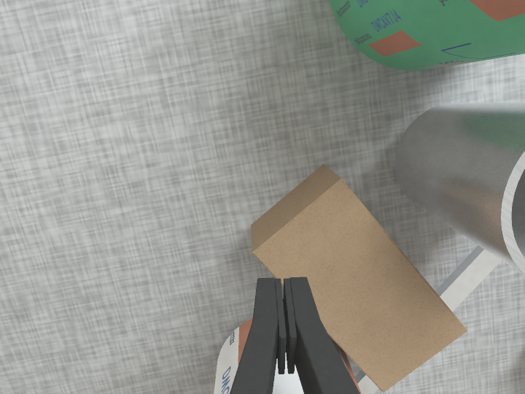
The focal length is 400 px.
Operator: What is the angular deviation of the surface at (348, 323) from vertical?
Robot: 90 deg
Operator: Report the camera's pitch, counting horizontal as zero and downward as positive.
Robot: 76 deg
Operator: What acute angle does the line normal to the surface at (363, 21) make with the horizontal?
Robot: 0 deg
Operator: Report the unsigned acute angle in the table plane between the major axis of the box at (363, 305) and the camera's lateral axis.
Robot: 49 deg
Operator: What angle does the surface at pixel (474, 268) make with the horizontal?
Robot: 0 deg
